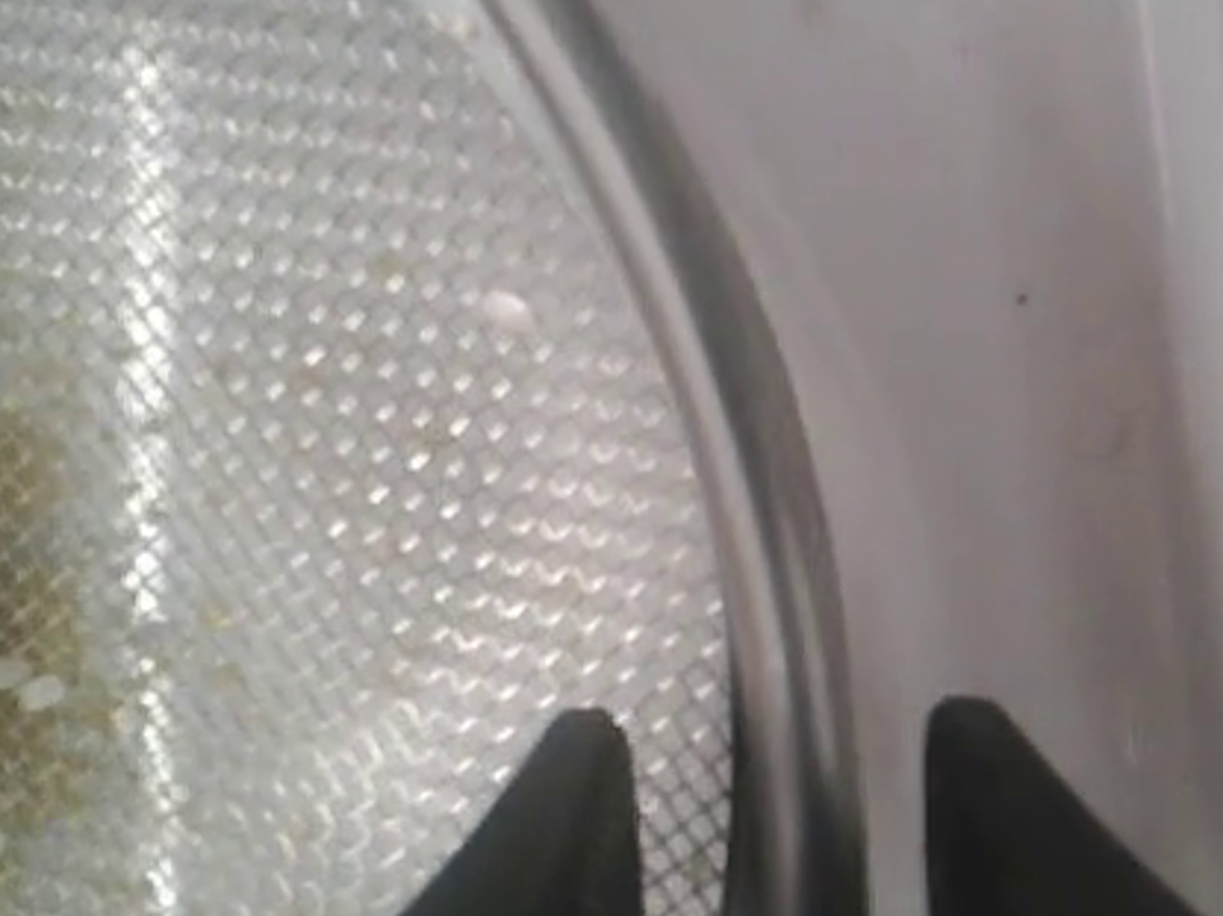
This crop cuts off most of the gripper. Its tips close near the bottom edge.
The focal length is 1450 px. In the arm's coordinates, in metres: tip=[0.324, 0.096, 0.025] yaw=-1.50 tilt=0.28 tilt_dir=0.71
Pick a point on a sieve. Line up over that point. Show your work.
Sieve: pixel (275, 257)
Going straight down, the gripper lands at: (793, 831)
Offset right in the image: about -0.048 m
Offset up in the image: about 0.054 m
Image right, in the arm's axes = (cos(yaw), sin(yaw)) = (cos(-1.50), sin(-1.50)) = (0.071, -0.997)
Image up, in the arm's axes = (-sin(yaw), cos(yaw)) = (0.997, 0.071)
Move = offset right * image right + offset up * image up = -0.048 * (0.071, -0.997) + 0.054 * (0.997, 0.071) = (0.050, 0.052) m
Target = tip + move = (0.324, 0.096) + (0.050, 0.052) = (0.374, 0.148) m
Distance to move = sqrt(0.050^2 + 0.052^2) = 0.072 m
Lined up before the move (within 0.02 m)? 0.072 >= 0.02, so no
